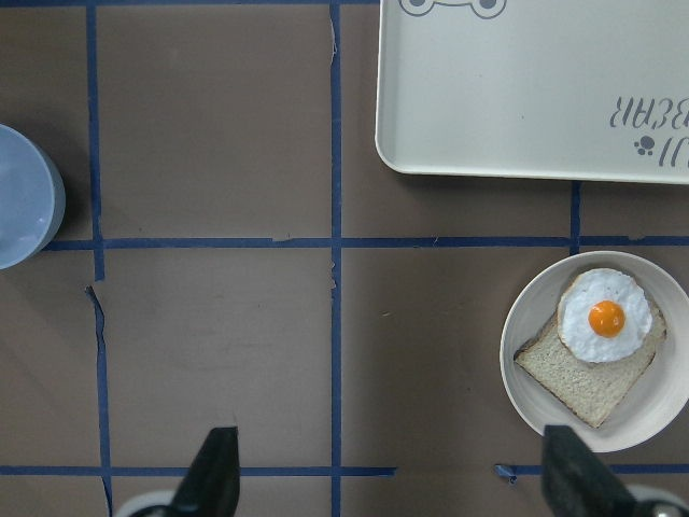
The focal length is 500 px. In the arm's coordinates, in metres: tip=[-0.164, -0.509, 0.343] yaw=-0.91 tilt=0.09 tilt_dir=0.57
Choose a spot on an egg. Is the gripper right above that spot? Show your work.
Egg: at (604, 309)
Where the gripper would land: (359, 308)
Error right in the image ≈ 0.234 m
Error up in the image ≈ -0.002 m
Image right, in the arm's axes = (cos(yaw), sin(yaw)) = (cos(-0.91), sin(-0.91)) = (0.614, -0.790)
Image up, in the arm's axes = (-sin(yaw), cos(yaw)) = (0.790, 0.614)
Move = error right × image right + error up × image up = 0.234 × (0.614, -0.790) + (-0.002) × (0.790, 0.614) = (0.142, -0.186) m
New position = tip + move = (-0.164, -0.509) + (0.142, -0.186) = (-0.022, -0.695) m
Length of the move = √(0.142² + (-0.186)²) = 0.234 m
Lined up (within 0.02 m)? 0.234 ≥ 0.02, so no
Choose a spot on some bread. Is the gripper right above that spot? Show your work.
Bread: at (589, 388)
Where the gripper would land: (359, 308)
Error right in the image ≈ 0.225 m
Error up in the image ≈ -0.082 m
Image right, in the arm's axes = (cos(yaw), sin(yaw)) = (cos(-0.91), sin(-0.91)) = (0.614, -0.790)
Image up, in the arm's axes = (-sin(yaw), cos(yaw)) = (0.790, 0.614)
Move = error right × image right + error up × image up = 0.225 × (0.614, -0.790) + (-0.082) × (0.790, 0.614) = (0.073, -0.228) m
New position = tip + move = (-0.164, -0.509) + (0.073, -0.228) = (-0.091, -0.737) m
Length of the move = √(0.073² + (-0.228)²) = 0.239 m
Lined up (within 0.02 m)? 0.239 ≥ 0.02, so no
